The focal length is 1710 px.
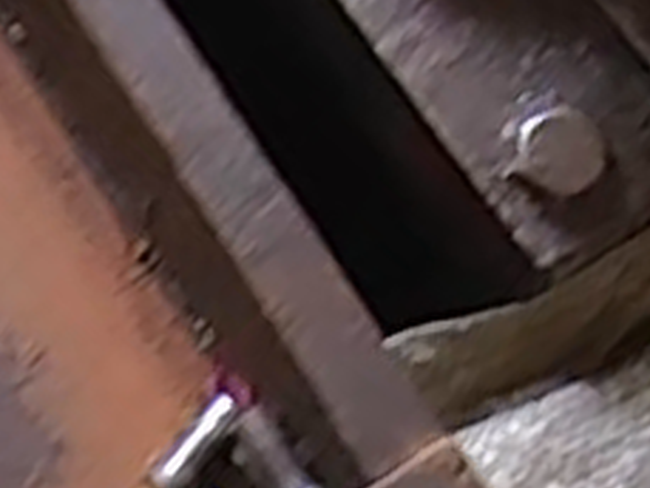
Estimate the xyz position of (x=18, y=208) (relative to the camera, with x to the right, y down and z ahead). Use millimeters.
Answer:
(-71, -8, 394)

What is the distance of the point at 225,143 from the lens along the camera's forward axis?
34.9 centimetres

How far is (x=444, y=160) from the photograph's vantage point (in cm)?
38.6

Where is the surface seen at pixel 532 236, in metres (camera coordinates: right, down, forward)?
(0.045, -0.002, 0.378)

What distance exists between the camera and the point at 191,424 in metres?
0.38

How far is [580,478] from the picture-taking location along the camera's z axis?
0.39 metres

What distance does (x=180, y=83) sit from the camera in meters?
0.35

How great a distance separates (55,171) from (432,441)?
11.7 cm

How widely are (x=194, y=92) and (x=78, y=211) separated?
5.9 centimetres

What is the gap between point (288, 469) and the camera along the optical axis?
1.208 ft

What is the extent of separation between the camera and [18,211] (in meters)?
0.39

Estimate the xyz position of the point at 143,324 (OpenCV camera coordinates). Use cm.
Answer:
(-4.2, 1.9, 39.0)

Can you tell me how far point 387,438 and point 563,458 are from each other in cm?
6.6

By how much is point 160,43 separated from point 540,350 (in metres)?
0.12

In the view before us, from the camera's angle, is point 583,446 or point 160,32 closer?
point 160,32

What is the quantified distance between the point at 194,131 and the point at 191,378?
67 millimetres

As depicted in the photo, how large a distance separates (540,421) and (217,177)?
0.10 meters

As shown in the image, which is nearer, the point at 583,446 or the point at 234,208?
the point at 234,208

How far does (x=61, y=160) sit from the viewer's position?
0.40 m

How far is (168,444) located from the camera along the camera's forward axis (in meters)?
0.38
